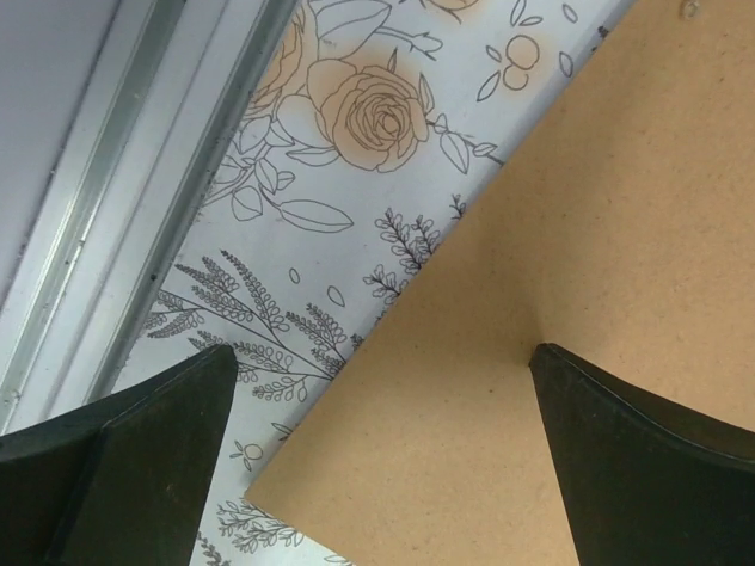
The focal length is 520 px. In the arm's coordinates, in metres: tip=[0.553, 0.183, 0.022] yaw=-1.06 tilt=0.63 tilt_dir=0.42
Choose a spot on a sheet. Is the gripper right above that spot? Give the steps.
Sheet: at (415, 79)
Spot straight below the gripper: (386, 347)
Offset right in the picture ≈ 0.007 m
Offset up in the picture ≈ 0.074 m
Picture right, in the arm's axes = (cos(yaw), sin(yaw)) = (cos(-1.06), sin(-1.06)) = (0.489, -0.872)
Picture up, in the arm's axes = (-sin(yaw), cos(yaw)) = (0.872, 0.489)
Move = offset right × picture right + offset up × picture up = 0.007 × (0.489, -0.872) + 0.074 × (0.872, 0.489) = (0.068, 0.030) m
Target = tip + move = (0.553, 0.183) + (0.068, 0.030) = (0.621, 0.213) m
Distance to move = √(0.068² + 0.030²) = 0.074 m
Lined up (within 0.02 m)? 0.074 ≥ 0.02, so no
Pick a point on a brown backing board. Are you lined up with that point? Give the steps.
Brown backing board: at (675, 240)
Spot straight below the gripper: (386, 347)
Offset right in the picture ≈ 0.082 m
Offset up in the picture ≈ 0.032 m
Picture right, in the arm's axes = (cos(yaw), sin(yaw)) = (cos(-1.06), sin(-1.06)) = (0.489, -0.872)
Picture up, in the arm's axes = (-sin(yaw), cos(yaw)) = (0.872, 0.489)
Move = offset right × picture right + offset up × picture up = 0.082 × (0.489, -0.872) + 0.032 × (0.872, 0.489) = (0.068, -0.056) m
Target = tip + move = (0.553, 0.183) + (0.068, -0.056) = (0.621, 0.127) m
Distance to move = √(0.068² + (-0.056)²) = 0.088 m
Lined up (within 0.02 m)? 0.088 ≥ 0.02, so no
